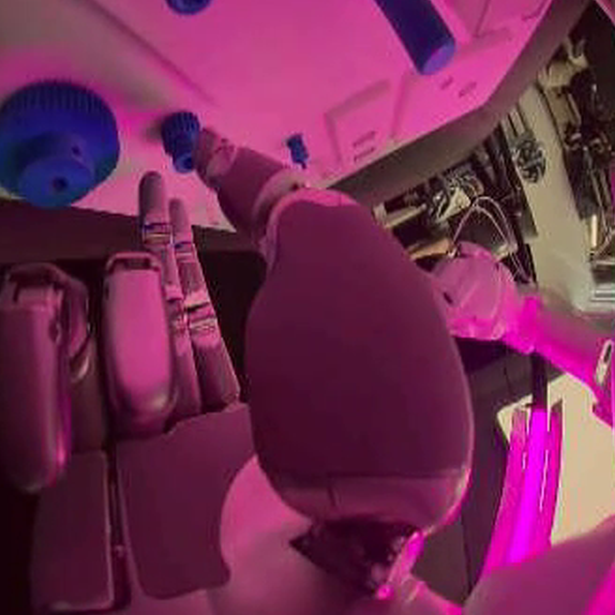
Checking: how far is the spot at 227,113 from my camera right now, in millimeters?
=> About 119mm.
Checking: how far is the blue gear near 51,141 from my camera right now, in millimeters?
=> About 51mm.
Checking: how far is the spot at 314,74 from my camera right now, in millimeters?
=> About 117mm.
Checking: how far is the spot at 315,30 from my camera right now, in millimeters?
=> About 88mm.
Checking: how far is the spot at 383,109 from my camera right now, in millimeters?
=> About 183mm.
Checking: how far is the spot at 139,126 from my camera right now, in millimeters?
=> About 94mm.
